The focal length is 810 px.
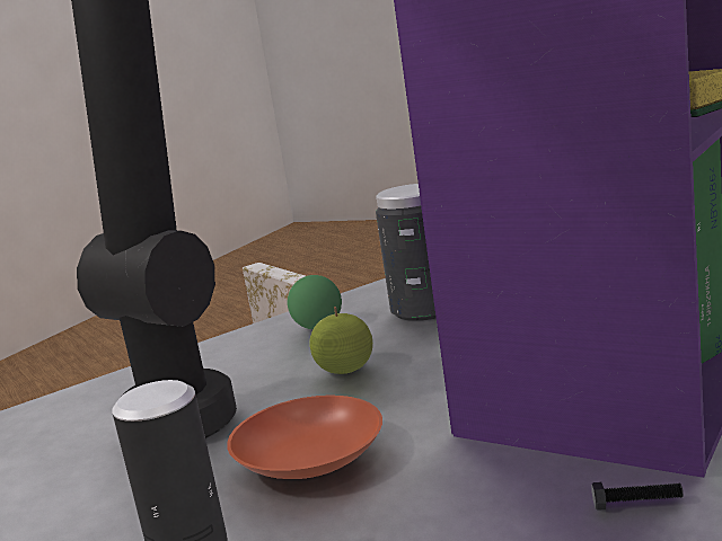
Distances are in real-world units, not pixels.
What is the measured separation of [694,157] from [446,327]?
0.740 feet

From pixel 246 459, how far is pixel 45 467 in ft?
0.689

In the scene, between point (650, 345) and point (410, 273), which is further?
point (410, 273)

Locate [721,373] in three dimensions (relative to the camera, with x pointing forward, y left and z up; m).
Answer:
(0.711, -0.309, -0.089)

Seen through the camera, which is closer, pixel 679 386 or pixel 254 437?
pixel 679 386

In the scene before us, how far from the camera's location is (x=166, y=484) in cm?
50.2

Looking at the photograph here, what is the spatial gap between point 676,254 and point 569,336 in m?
0.100

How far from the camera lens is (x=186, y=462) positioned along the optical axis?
505 mm

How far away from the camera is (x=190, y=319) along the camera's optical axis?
733 mm

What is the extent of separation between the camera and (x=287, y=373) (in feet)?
2.861

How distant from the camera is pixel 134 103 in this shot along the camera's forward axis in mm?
695

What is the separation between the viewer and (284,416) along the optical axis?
2.395 ft

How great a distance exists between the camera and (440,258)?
2.091ft

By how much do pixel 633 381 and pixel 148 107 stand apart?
455 millimetres

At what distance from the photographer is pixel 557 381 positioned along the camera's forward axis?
2.018ft

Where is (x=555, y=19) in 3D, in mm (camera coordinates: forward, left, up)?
(534, -126, 163)

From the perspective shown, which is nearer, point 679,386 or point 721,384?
point 679,386
